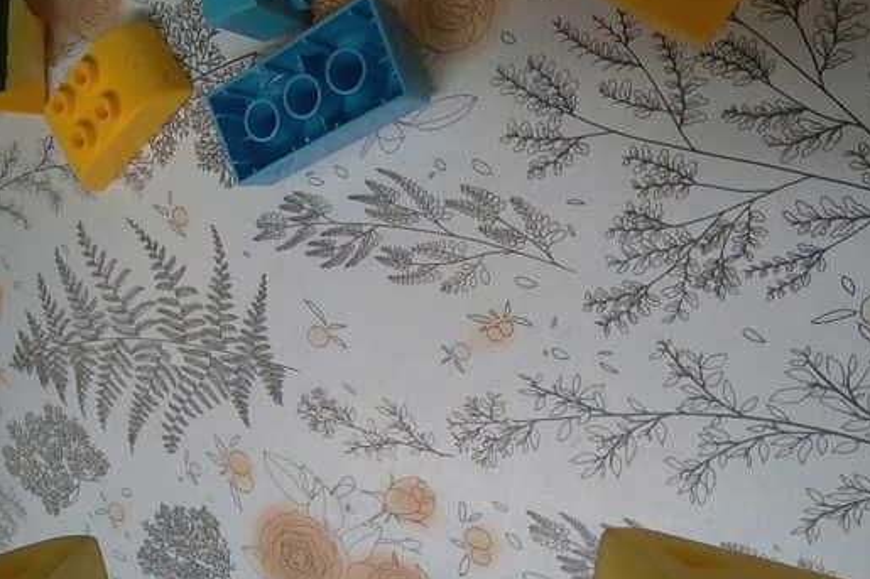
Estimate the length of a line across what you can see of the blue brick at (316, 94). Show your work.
Real span: about 3.4 cm
Opposite edges: (289, 42), (343, 145)
Apparent span = sqrt((343 - 289)^2 + (145 - 42)^2) = 116 px
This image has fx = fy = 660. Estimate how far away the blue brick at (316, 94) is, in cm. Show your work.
Distance from the camera = focal length * real span / apparent span = 660 * 3.4 / 116 = 19.3 cm
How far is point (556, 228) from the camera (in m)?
0.192
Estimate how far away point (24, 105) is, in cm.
26.7
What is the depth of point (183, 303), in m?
0.262
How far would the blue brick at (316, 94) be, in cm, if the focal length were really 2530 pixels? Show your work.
Distance from the camera = focal length * real span / apparent span = 2530 * 3.4 / 116 = 74.2 cm
